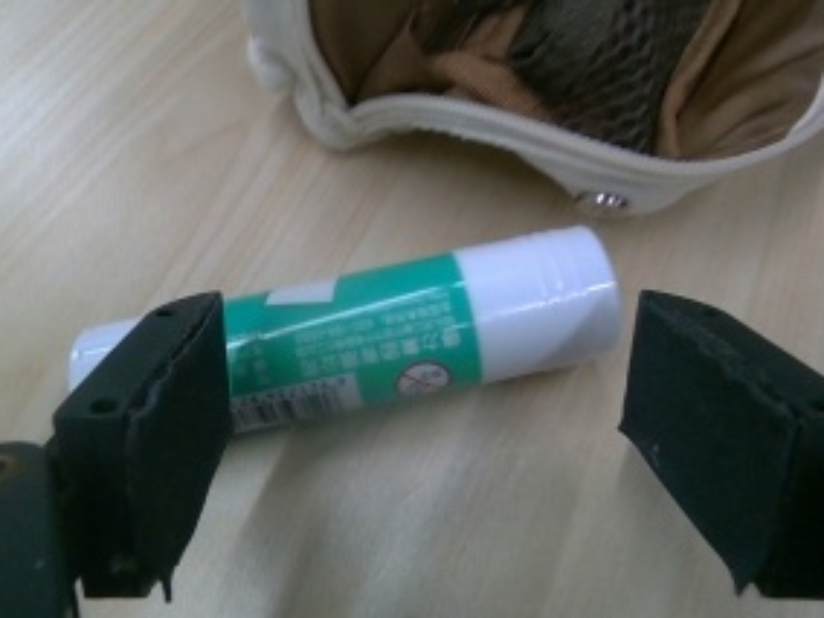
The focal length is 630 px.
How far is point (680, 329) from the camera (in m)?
0.08
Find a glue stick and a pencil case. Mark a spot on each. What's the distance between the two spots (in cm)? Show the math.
Glue stick: pixel (494, 311), depth ≈ 11.6 cm
Pencil case: pixel (645, 65), depth ≈ 12.3 cm
Difference in the image plane ≈ 5.7 cm
Depth difference = 12.3 - 11.6 = 0.7 cm
Distance = √(difference in the image plane² + depth difference²) = √(5.7² + 0.7²) = 5.7 cm
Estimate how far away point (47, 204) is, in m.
0.17
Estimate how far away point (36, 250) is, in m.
0.16
